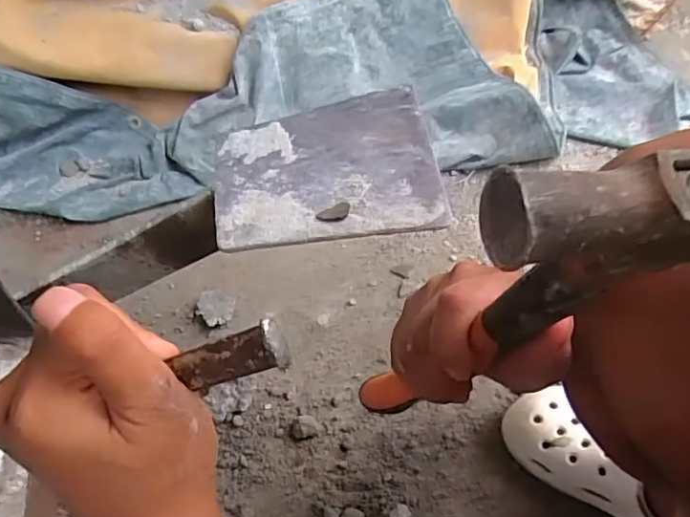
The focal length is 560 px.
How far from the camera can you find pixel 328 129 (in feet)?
1.346

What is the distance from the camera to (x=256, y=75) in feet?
2.742

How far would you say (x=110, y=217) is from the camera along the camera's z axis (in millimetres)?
812

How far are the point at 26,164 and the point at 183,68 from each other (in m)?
0.282

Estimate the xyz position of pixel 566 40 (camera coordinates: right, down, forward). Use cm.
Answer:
(36.7, -36.0, 99.8)

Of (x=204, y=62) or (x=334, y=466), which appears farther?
(x=204, y=62)

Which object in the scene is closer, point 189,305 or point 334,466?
point 334,466

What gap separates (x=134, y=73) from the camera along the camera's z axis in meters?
0.825

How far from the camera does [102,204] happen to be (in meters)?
0.818

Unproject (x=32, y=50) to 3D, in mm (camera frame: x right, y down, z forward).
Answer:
(-438, -289, 789)

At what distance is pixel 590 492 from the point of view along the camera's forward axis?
1.741 feet

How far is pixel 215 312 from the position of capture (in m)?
0.691

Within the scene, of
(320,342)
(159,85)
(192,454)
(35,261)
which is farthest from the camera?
(159,85)

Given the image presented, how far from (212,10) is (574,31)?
2.061 ft

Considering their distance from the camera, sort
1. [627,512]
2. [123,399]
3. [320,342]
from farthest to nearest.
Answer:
[320,342]
[627,512]
[123,399]

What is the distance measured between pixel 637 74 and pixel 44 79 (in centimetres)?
92.5

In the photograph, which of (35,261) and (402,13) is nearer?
(35,261)

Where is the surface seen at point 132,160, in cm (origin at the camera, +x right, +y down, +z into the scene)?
(-32.1, -14.5, 84.1)

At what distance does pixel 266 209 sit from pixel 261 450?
323mm

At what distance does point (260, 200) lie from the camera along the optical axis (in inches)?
15.00

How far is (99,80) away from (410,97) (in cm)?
59.2

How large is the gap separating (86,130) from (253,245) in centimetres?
64.2

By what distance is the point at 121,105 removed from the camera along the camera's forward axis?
862mm
